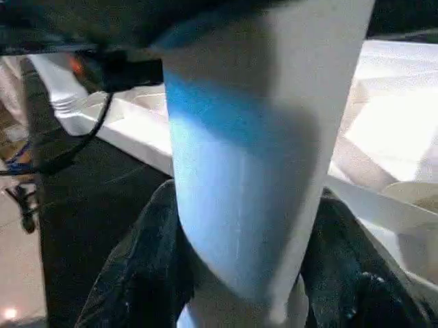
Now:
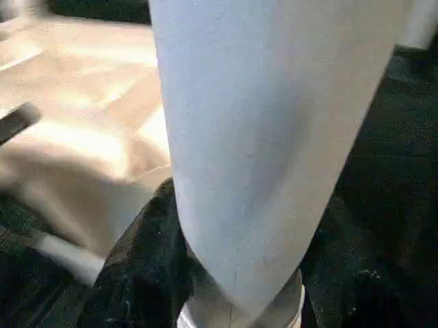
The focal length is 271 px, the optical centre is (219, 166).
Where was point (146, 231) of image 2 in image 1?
on the gripper
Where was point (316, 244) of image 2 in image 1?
on the gripper
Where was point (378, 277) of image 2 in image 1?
on the gripper
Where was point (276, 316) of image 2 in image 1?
out of view
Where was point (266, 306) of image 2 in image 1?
out of view
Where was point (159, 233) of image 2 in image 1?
on the gripper
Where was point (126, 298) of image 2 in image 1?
on the gripper
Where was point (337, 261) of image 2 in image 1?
on the gripper
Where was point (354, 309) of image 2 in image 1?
on the gripper
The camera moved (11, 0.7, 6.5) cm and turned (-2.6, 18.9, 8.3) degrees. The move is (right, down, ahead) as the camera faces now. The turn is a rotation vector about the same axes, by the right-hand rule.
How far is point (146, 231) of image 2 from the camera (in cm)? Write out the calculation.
In image 1: it moves with the camera, so can't triangulate
Depth by eye ≈ 6.5 cm
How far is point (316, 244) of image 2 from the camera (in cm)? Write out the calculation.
In image 1: it moves with the camera, so can't triangulate
Depth by eye ≈ 7.3 cm
